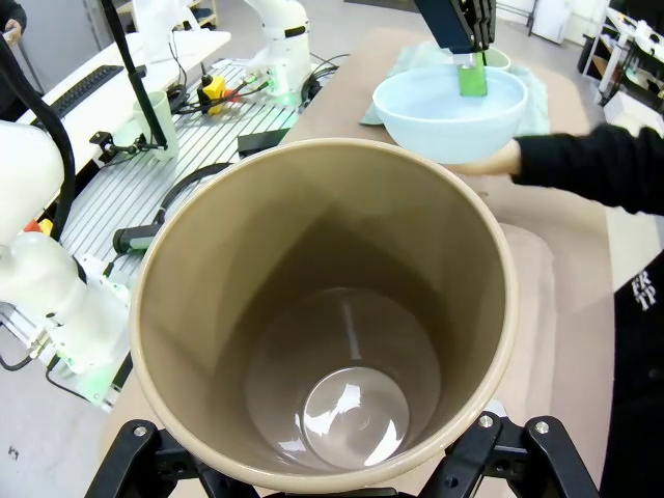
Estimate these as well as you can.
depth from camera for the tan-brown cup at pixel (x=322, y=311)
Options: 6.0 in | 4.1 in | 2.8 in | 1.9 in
6.0 in
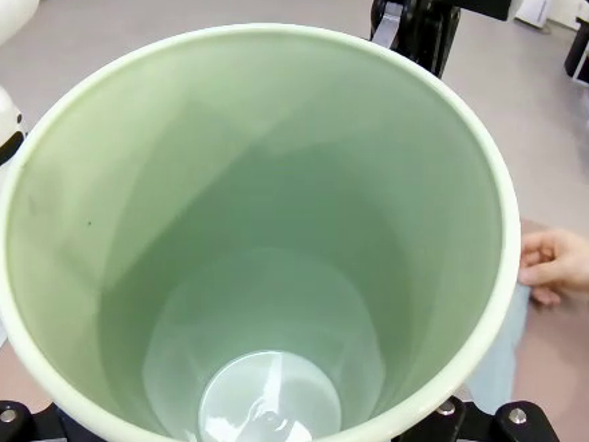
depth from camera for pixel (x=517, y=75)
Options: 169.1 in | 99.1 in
99.1 in
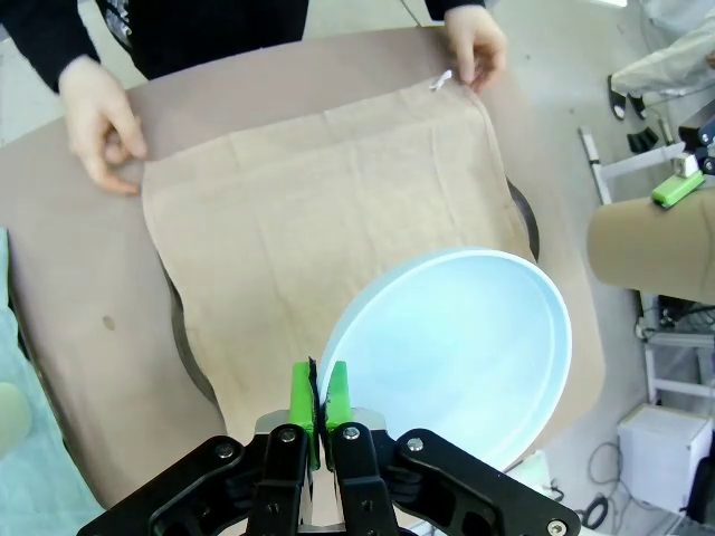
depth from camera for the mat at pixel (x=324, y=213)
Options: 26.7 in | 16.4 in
16.4 in
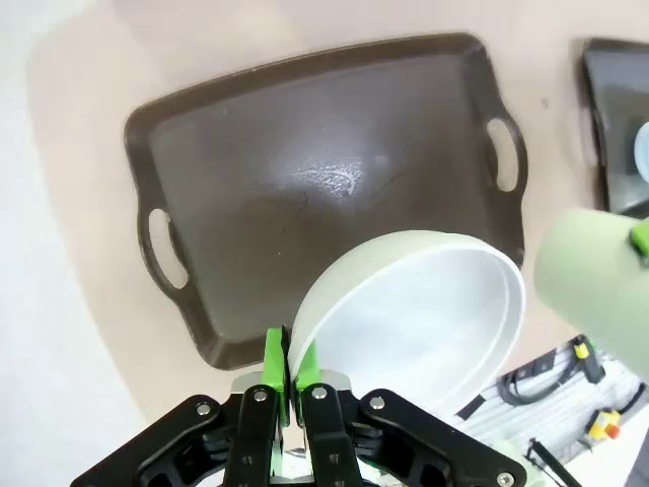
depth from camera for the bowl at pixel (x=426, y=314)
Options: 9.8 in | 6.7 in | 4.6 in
6.7 in
